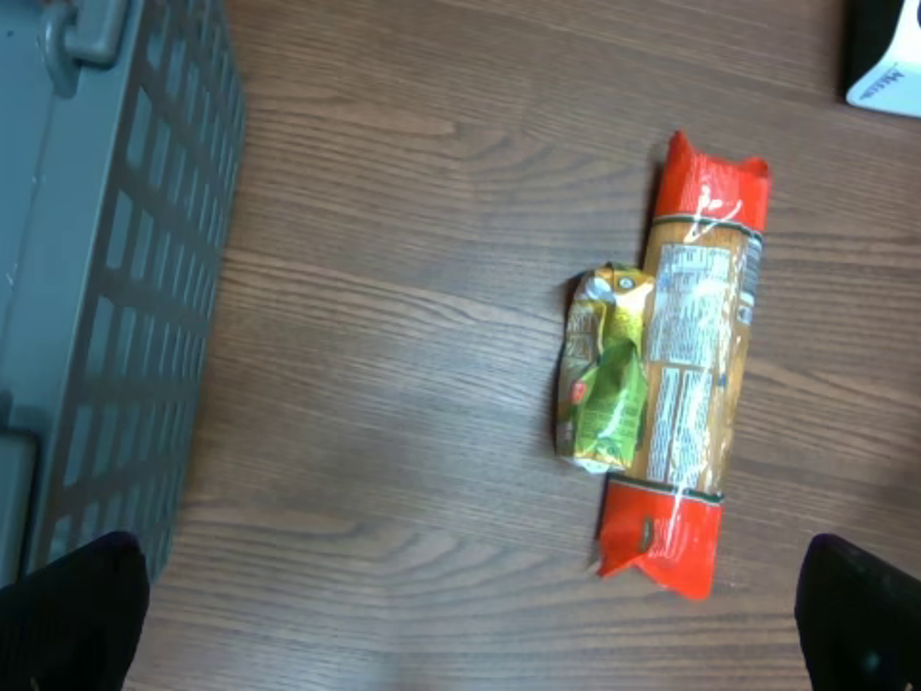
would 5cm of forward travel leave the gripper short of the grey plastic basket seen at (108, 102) yes
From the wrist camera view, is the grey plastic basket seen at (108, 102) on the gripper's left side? yes
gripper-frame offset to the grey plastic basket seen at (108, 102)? left by 10.6cm, then up by 5.7cm, then forward by 12.7cm
